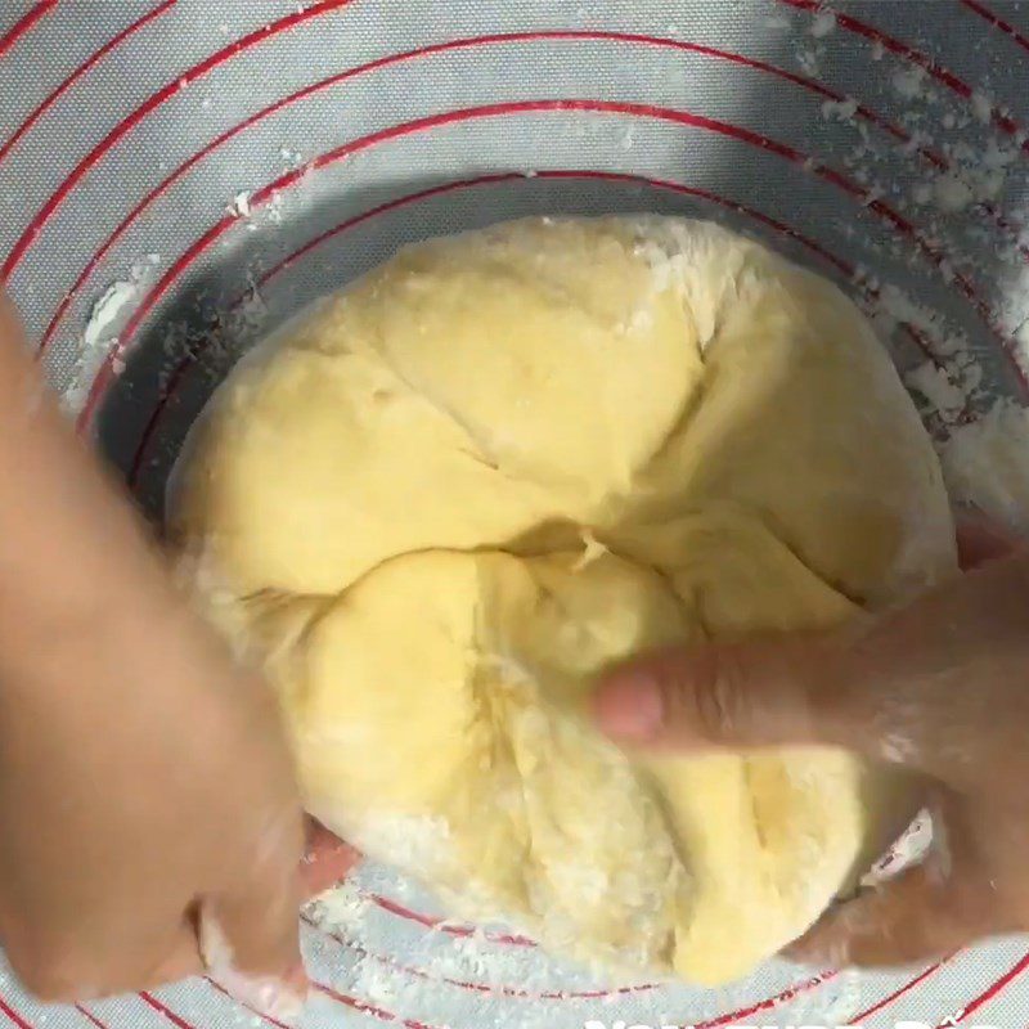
From the viewpoint of this photo, the dough seen at column 566, row 558 is 0.39 m away.
The picture puts the spot at column 122, row 192 at a depth of 0.44 m.
Subtracting the depth of the spot at column 266, row 417 from that of the spot at column 978, row 417 gives 0.08 m.
